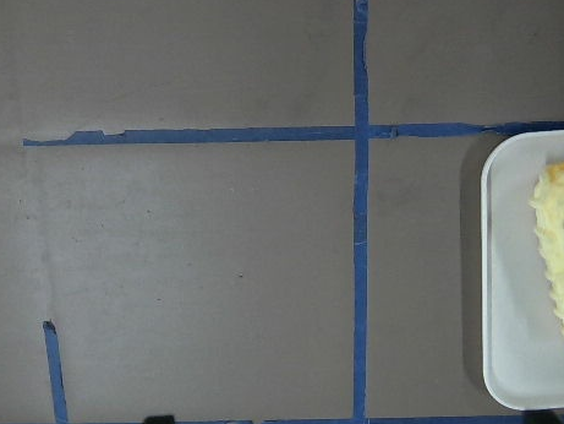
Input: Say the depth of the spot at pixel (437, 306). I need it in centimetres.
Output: around 44.4 centimetres
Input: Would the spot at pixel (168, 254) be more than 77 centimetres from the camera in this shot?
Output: no
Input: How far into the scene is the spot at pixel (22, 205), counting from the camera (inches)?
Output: around 17.3 inches
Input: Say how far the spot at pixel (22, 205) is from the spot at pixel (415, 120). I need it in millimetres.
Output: around 301 millimetres
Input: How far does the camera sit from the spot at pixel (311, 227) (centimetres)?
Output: around 43.5 centimetres
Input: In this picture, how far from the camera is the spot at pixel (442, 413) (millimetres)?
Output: around 464 millimetres
